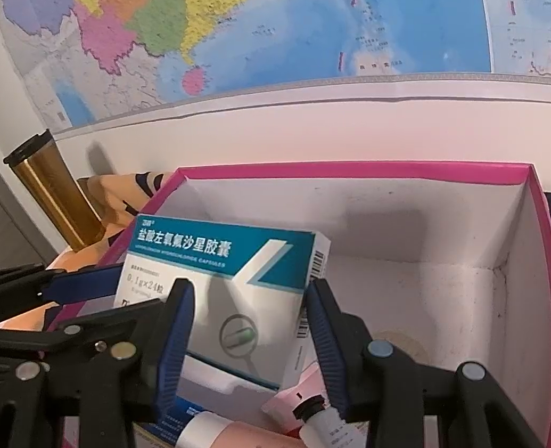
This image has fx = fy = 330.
**Using depth, how far is the spot at x=22, y=353 from the spot at x=332, y=184, in inches?**
8.4

**Using depth, how far is the spot at x=7, y=252 from the spot at x=70, y=17, in inches?**
48.8

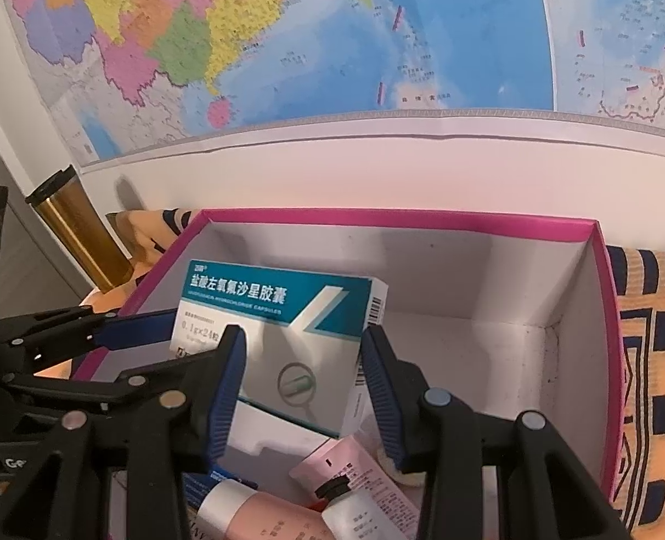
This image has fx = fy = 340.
**Using depth, how far is the spot at x=539, y=354 from the spot at x=228, y=164, in inches?**
13.1

**Using depth, how far is the spot at x=209, y=418 from the spot at x=153, y=327, in inches?**
5.0

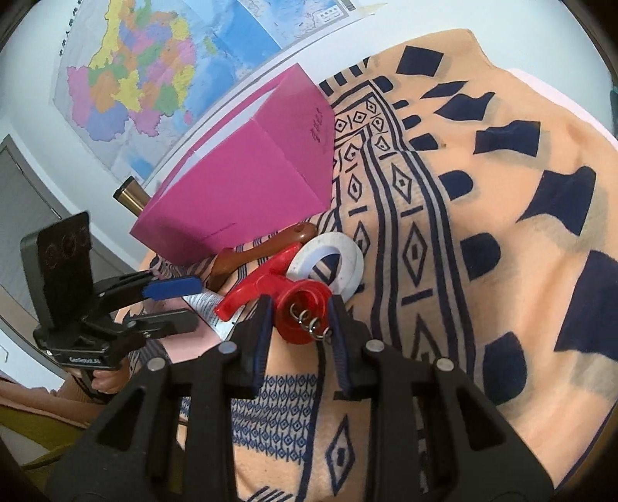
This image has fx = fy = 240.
**Using depth, how far is the spot at x=222, y=138 from the spot at x=337, y=184, in inches?**
11.9

**Using depth, how far is the spot at x=342, y=106 from the spot at x=223, y=102, in inches?**
9.9

